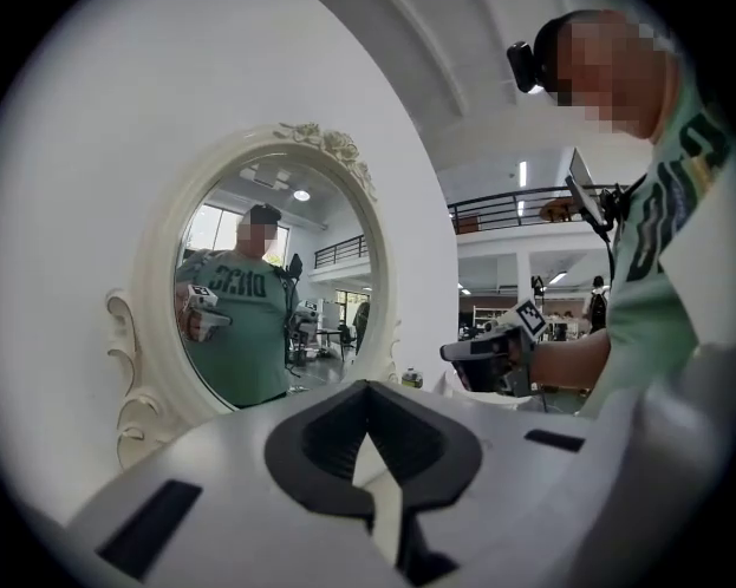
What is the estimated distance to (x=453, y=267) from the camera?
4.915 feet

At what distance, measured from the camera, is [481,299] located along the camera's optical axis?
5.907 m

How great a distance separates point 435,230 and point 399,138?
571 mm

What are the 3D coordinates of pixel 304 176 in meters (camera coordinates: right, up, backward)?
(-0.137, 0.255, -0.333)

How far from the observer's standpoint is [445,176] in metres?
4.295

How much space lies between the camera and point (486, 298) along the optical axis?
5782 millimetres

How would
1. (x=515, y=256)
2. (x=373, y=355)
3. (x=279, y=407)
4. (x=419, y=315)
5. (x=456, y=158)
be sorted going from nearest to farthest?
1. (x=279, y=407)
2. (x=373, y=355)
3. (x=419, y=315)
4. (x=515, y=256)
5. (x=456, y=158)

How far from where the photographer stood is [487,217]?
3.263m

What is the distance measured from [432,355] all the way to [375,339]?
539mm

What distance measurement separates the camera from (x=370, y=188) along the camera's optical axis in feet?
1.426

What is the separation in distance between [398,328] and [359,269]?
0.735 feet

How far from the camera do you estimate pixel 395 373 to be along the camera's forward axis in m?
0.529

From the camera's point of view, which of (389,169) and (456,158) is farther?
(456,158)

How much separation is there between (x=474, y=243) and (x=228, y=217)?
379.3 centimetres

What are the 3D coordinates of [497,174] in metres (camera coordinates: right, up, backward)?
(3.678, 3.385, -3.830)

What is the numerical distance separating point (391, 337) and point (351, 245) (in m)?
0.285

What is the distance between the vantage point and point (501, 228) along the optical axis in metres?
2.778

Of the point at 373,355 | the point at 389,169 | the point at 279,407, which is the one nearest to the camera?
the point at 279,407

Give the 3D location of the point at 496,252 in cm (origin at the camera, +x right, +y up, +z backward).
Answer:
(238.2, 77.6, -285.5)

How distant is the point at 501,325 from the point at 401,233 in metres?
0.466

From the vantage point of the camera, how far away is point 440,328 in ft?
3.312

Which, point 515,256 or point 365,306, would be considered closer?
point 365,306

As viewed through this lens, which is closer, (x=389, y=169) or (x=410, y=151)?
(x=389, y=169)
